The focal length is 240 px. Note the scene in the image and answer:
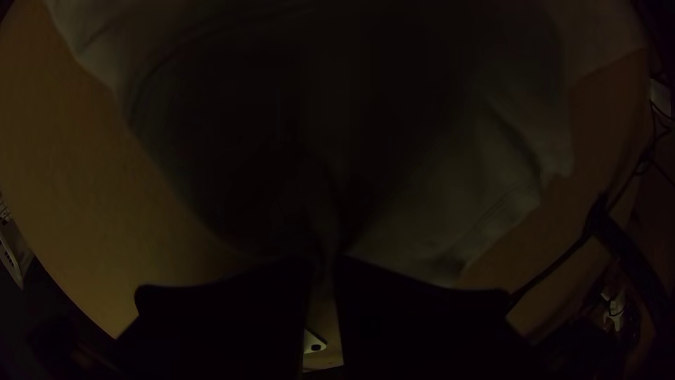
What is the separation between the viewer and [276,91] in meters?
0.07

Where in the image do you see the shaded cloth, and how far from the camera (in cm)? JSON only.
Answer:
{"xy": [451, 191], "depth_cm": 9.2}

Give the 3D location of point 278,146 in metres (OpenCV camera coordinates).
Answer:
(-0.015, -0.016, 0.081)

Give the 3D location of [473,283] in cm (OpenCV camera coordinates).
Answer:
(9.5, 5.7, 12.3)

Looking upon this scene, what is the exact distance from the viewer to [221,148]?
0.08 m

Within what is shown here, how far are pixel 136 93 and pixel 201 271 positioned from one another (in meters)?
0.10

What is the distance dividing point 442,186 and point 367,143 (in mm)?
38

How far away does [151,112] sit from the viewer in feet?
0.25

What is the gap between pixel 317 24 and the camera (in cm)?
6.8

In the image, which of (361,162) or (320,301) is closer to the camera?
(361,162)

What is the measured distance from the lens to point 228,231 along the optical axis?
0.10 meters

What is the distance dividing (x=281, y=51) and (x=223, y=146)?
0.131ft

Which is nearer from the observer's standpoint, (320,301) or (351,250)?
(351,250)

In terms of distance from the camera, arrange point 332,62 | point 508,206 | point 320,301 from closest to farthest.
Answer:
point 332,62 < point 508,206 < point 320,301

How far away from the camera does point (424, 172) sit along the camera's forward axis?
0.09 m

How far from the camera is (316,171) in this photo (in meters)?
0.09

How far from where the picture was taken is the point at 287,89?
7.2 cm

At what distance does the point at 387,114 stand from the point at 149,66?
94 mm
